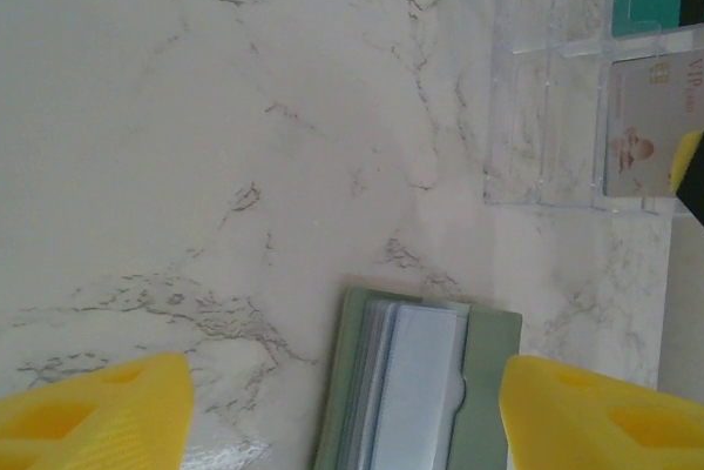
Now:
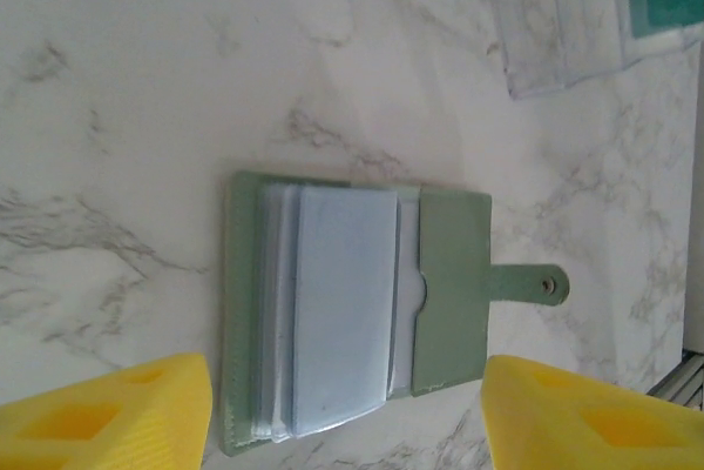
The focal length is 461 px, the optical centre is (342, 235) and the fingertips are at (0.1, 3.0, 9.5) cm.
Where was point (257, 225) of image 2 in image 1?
[364, 330]
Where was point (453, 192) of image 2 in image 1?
[495, 310]
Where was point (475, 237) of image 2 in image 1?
[506, 349]
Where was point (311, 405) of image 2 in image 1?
out of view
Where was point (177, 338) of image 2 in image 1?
[289, 417]
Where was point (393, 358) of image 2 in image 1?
[436, 450]
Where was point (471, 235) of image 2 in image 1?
[501, 347]
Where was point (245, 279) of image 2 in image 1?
[348, 374]
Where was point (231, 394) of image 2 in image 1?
out of view
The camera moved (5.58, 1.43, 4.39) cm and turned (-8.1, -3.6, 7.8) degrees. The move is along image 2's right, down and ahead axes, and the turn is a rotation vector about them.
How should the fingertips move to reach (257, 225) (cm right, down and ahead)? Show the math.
Match in image 1: (364, 330)
Lens distortion: small
Without the rotation = (364, 330) rotated by (8.1, 3.6, -7.8) degrees = (401, 258)
Parallax in x = 401 − 257 = 144 px
Pixels from centre = 401 − 342 = 59 px
Depth = (focal length × move right − pixels from centre × move ahead) ÷ parallax = (461 × 5.58 − 59 × 4.39) ÷ 144 = (2572.38 − 259.01) ÷ 144 = 2313.37 ÷ 144 = 16.1 cm
Right of the camera = (x − centre x) × depth ÷ focal length = (257 − 342) × 16.1 ÷ 461 = -3.0 cm
Down from the camera = (y − centre y) × depth ÷ focal length = (225 − 235) × 16.1 ÷ 461 = -0.3 cm
From the fingertips = (right, down, depth) − fingertips = (-3.0, -0.3, 16.1) − (0.1, 3.0, 9.5) = (-3.1, -3.3, 6.6) cm
Between the fingers? no
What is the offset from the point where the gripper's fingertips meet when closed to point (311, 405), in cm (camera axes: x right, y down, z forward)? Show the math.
Match in image 1: out of view, so can't triangulate
Depth by eye ≈ 17.5 cm
Right of the camera = (x − centre x) × depth ÷ focal length = (311 − 342) × 17.5 ÷ 461 = -1.2 cm
Down from the camera = (y − centre y) × depth ÷ focal length = (405 − 235) × 17.5 ÷ 461 = 6.5 cm
From the fingertips = (right, down, depth) − fingertips = (-1.2, 6.5, 17.5) − (0.1, 3.0, 9.5) = (-1.3, 3.5, 8.0) cm
Between the fingers? no
